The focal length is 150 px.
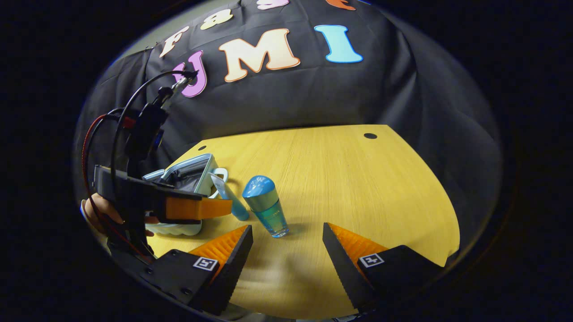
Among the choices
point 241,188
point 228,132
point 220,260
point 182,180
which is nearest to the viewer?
point 220,260

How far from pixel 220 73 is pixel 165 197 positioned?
756 millimetres

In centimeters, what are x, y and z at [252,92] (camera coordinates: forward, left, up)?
(60.0, 16.5, 40.4)

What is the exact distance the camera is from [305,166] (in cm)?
40.4

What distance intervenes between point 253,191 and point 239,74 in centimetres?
69.5

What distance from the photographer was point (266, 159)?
0.481 metres

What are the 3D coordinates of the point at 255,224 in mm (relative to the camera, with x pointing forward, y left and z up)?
(265, 62, -136)

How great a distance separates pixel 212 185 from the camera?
0.393 m

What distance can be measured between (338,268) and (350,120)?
27.26 inches

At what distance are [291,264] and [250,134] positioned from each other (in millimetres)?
704

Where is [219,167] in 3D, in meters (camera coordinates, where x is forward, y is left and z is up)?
(0.505, 0.256, -0.008)

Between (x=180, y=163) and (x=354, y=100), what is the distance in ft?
2.652

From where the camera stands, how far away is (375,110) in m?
0.562

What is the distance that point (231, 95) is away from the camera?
620 millimetres

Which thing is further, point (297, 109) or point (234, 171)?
point (297, 109)

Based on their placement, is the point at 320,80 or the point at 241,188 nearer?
the point at 241,188

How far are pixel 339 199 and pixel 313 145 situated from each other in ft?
0.909

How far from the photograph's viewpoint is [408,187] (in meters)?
0.246

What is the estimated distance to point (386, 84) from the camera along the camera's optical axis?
0.464m

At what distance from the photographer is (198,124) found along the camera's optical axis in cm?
75.9

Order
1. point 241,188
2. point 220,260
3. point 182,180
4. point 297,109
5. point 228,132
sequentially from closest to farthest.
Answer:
point 220,260 → point 241,188 → point 182,180 → point 297,109 → point 228,132

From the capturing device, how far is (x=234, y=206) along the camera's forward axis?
244 mm

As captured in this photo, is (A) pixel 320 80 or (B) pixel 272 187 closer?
(B) pixel 272 187
